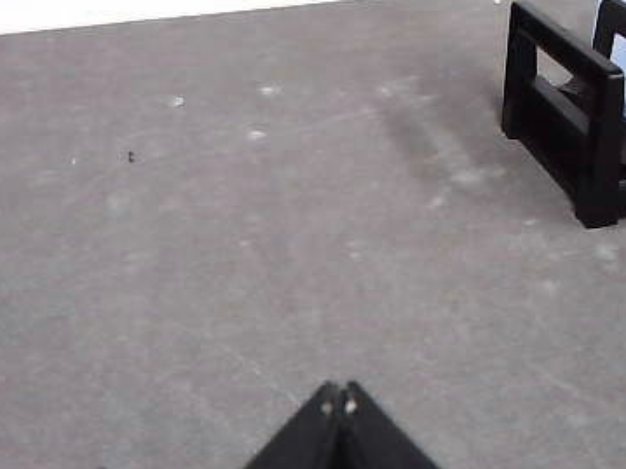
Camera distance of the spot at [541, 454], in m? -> 0.262 m
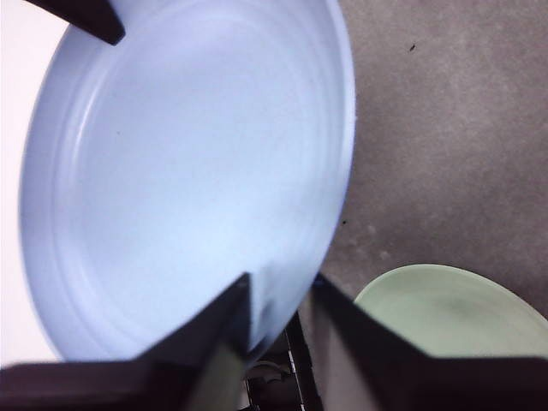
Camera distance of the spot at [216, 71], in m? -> 0.175 m
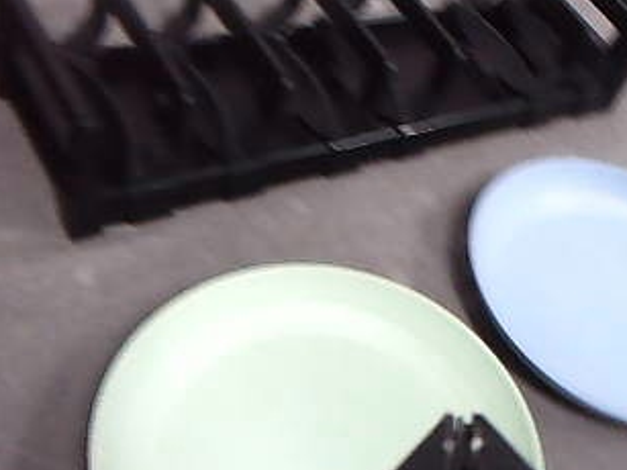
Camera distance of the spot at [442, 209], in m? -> 0.557 m
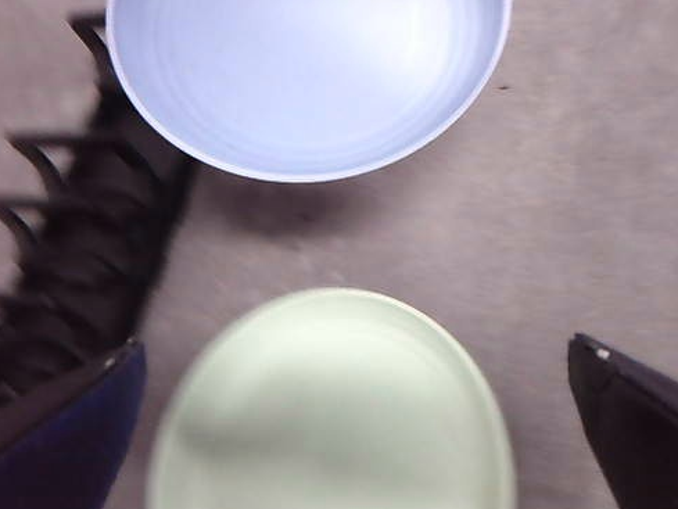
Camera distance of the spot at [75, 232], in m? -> 0.476 m
